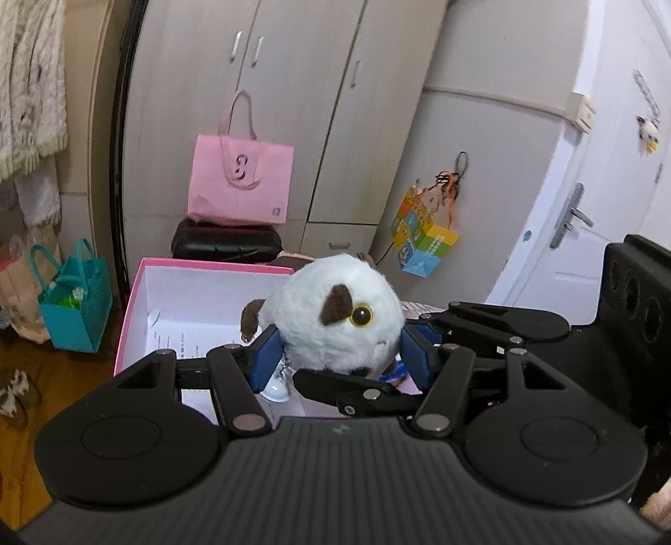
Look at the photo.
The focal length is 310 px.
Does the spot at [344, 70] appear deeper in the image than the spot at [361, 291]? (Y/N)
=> Y
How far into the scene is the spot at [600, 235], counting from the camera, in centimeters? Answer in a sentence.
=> It's roughly 87.2 cm from the lens.
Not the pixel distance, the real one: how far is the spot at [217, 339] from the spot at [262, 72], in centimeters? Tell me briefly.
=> Around 83.2 cm, point to point.
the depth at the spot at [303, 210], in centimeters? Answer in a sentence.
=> The depth is 118.7 cm.
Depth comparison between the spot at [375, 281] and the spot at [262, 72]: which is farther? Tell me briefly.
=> the spot at [262, 72]
